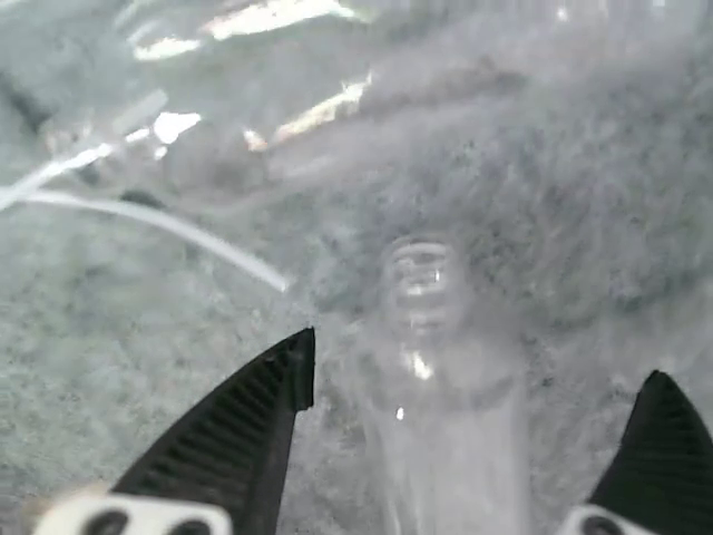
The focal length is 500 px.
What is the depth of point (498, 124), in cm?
11.9
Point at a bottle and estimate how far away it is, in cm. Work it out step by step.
Location: (441, 385)
Endpoints: (360, 390), (522, 382)
Span in pixels = √((522 - 360)² + (390 - 382)²) = 162 px
Actual span ≈ 4.9 cm
Depth = focal length · actual span / span in pixels = 500 · 4.9 / 162 = 15.1 cm
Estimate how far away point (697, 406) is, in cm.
15.4
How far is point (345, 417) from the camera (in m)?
0.161
